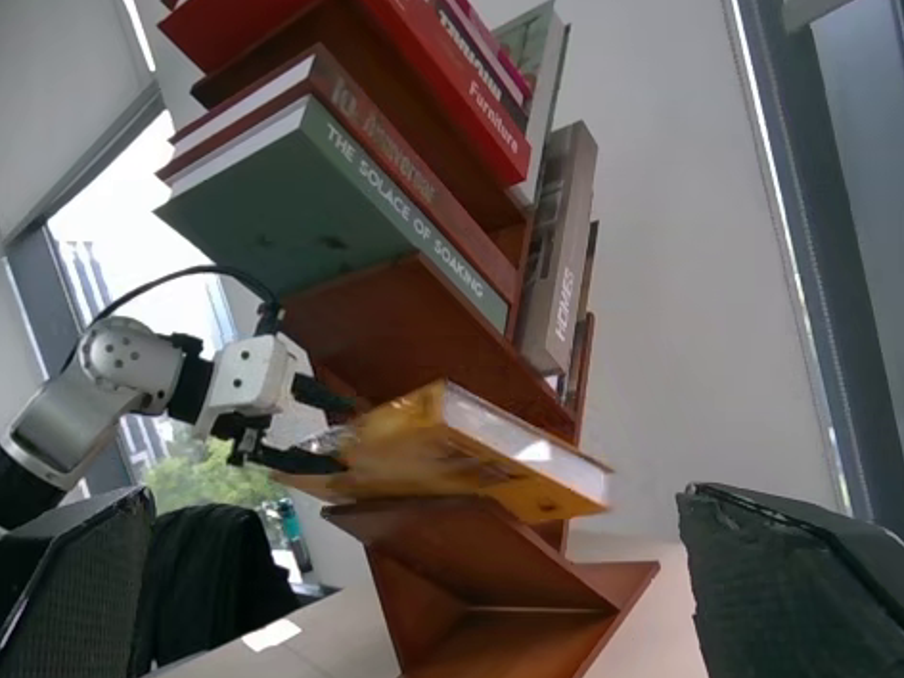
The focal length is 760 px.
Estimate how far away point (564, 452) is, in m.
0.524
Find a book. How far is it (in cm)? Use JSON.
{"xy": [435, 441], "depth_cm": 48.2}
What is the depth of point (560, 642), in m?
0.621
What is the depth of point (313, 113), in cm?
45.3
